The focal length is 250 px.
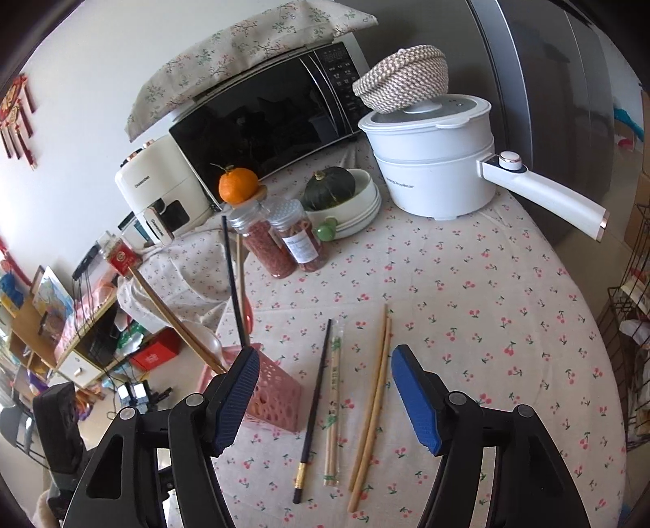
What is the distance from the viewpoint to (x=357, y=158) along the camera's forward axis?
60.1 centimetres

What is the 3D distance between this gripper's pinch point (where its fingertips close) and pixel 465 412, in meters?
0.08

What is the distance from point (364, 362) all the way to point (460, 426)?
234 millimetres

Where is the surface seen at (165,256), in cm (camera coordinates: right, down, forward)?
(-46.0, -8.2, 60.6)

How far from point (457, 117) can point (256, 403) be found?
0.41m

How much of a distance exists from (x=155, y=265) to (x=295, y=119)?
0.55m

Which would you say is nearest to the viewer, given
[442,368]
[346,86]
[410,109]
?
[442,368]

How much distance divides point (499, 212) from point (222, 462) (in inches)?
22.72

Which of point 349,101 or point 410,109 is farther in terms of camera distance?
point 349,101

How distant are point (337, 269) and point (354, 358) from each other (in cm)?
16.6

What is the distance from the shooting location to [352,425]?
0.24 meters

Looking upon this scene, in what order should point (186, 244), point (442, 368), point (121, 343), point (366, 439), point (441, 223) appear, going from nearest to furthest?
point (366, 439)
point (442, 368)
point (441, 223)
point (186, 244)
point (121, 343)

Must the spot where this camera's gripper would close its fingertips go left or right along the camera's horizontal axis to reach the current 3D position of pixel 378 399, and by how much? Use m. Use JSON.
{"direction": "right", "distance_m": 0.054}

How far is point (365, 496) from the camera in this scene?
0.588ft

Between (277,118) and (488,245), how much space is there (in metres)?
0.49

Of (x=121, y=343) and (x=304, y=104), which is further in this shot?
(x=121, y=343)

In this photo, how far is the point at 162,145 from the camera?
1.553 ft

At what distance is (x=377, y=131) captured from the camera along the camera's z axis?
31.2 centimetres

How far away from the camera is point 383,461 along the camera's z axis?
200mm

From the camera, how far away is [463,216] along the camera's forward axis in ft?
1.23

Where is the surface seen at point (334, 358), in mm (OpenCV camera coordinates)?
(10, 90, 304)

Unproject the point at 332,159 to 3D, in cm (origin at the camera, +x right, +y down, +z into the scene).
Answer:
(1.3, -32.6, 59.0)

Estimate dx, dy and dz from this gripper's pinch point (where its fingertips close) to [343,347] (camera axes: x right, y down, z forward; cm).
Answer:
(2.0, 4.3, 18.6)

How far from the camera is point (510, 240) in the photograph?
0.990ft

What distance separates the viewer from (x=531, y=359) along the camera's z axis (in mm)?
195

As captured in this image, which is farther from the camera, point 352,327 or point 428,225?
point 428,225

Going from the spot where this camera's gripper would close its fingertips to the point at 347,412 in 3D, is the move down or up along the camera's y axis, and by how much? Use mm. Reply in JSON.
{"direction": "down", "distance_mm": 105}
